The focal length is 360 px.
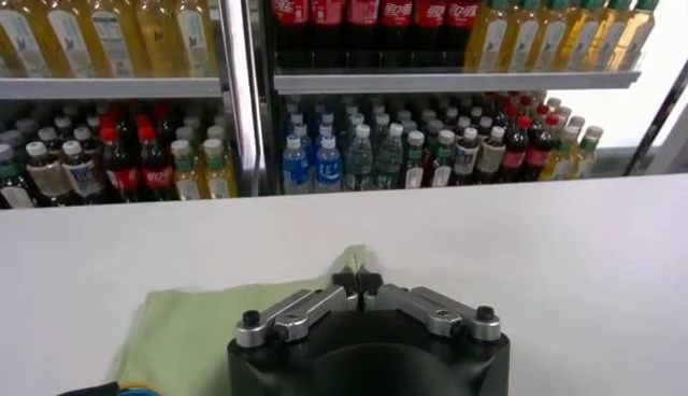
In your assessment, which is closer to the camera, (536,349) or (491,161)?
(536,349)

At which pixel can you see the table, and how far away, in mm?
[516, 248], 256 mm

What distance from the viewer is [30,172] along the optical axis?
0.746 m

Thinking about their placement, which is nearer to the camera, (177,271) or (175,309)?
(175,309)

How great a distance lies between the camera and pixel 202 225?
0.255 meters

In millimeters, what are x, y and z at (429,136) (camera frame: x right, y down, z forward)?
(207, -167, 905)

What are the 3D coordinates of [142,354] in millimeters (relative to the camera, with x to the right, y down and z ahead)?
(-104, 77, 178)

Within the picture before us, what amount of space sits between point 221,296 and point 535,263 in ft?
0.683

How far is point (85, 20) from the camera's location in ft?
2.092

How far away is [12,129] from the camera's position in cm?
82.9

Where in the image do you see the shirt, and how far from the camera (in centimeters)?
(199, 323), 22.6 centimeters

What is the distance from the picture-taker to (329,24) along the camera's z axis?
0.707m

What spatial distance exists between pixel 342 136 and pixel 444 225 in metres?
0.654

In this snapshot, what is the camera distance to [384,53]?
29.93 inches

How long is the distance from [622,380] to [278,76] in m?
0.693

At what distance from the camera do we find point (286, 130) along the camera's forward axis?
0.933 meters

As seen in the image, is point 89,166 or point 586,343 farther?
point 89,166

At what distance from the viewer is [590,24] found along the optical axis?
78.2cm
